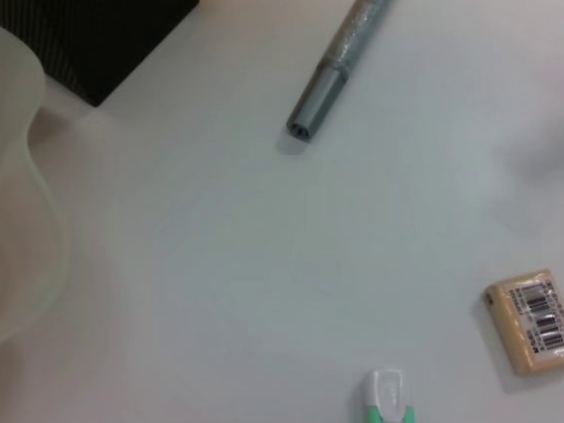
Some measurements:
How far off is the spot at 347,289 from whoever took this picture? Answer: about 0.227 metres
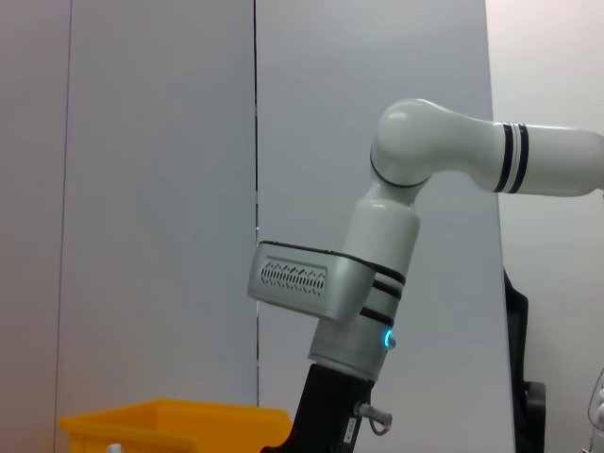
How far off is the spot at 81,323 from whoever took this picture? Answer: about 0.668 metres
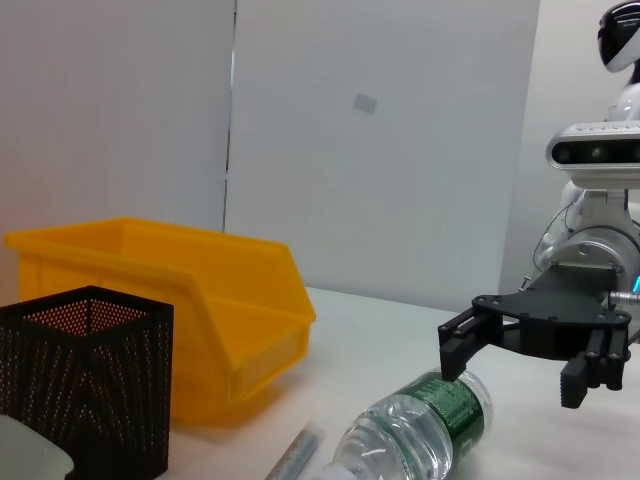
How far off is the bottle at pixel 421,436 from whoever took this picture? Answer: about 0.365 metres
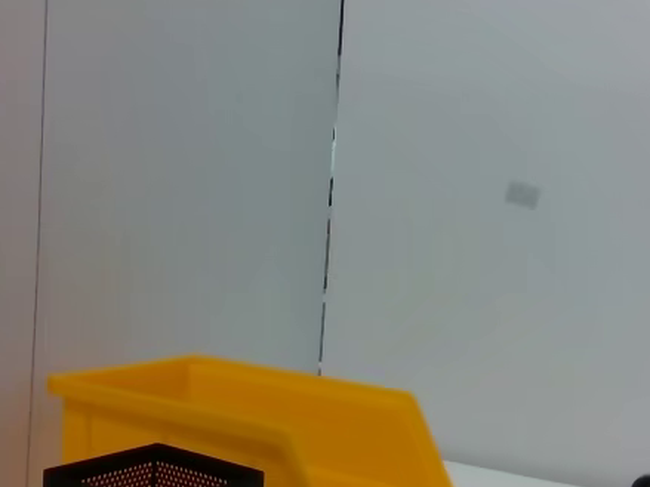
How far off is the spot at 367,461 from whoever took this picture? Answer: about 0.574 metres
